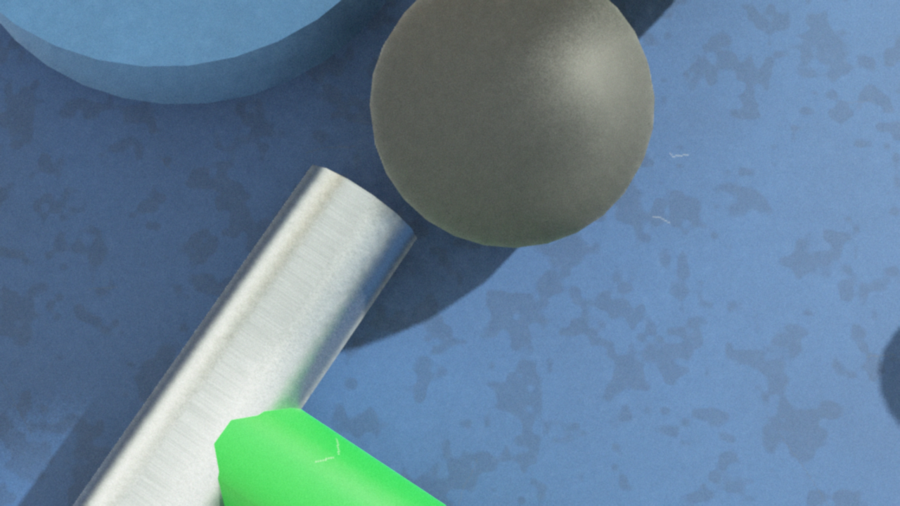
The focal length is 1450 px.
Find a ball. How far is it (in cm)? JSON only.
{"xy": [512, 115], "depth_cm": 26.2}
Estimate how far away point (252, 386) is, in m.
0.28
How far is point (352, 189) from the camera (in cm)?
28.8
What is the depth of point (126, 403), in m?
0.30
